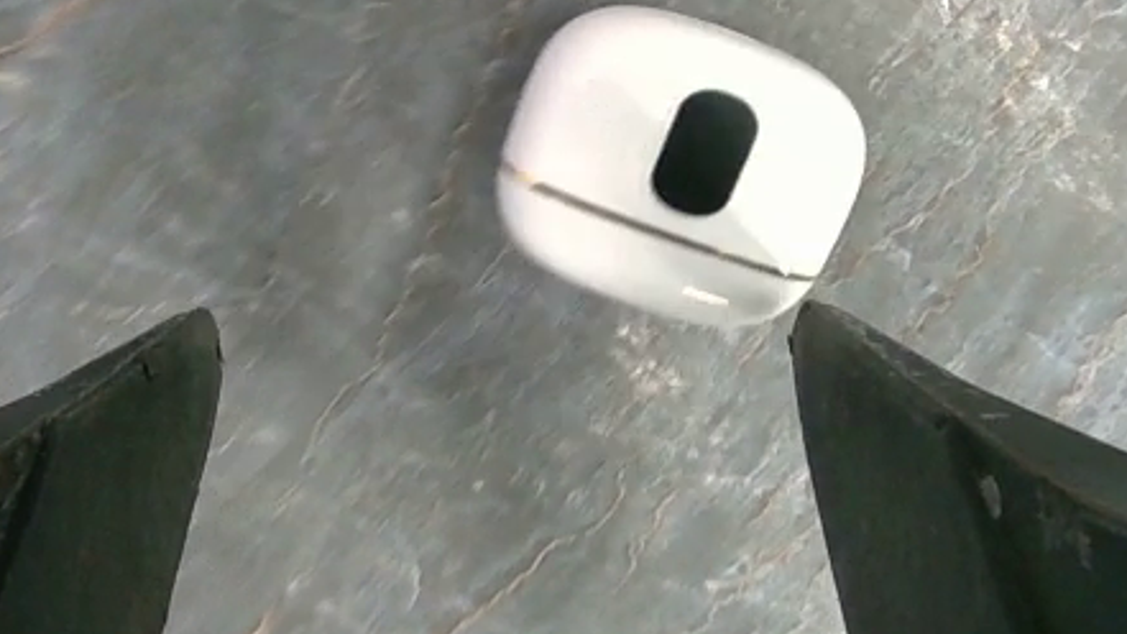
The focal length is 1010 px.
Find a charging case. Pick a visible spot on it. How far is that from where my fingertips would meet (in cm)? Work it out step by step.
Where the fingertips would meet: at (506, 331), depth: about 14.9 cm
Charging case: at (683, 164), depth: about 14.6 cm
Ahead = object depth - fingertip depth = 14.6 - 14.9 = -0.3 cm
Right of the fingertips: about 2.6 cm
Down from the fingertips: about -2.5 cm
Distance = sqrt(ahead^2 + right^2 + down^2) = sqrt((-0.3)^2 + 2.6^2 + (-2.5)^2) = 3.6 cm
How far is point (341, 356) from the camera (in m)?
0.18
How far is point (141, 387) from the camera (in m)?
0.12
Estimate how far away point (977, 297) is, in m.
0.18
